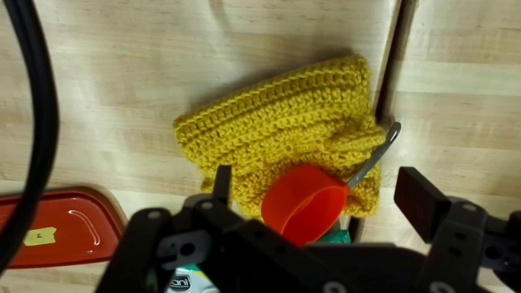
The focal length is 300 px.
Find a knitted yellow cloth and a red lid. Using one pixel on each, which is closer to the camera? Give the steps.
Knitted yellow cloth: pixel (294, 121), depth ≈ 24.2 cm
Red lid: pixel (73, 236), depth ≈ 37.9 cm
Depths: 24.2 < 37.9
Closer to the camera: knitted yellow cloth
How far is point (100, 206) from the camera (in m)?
0.35
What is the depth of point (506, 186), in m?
0.30
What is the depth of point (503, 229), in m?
0.11
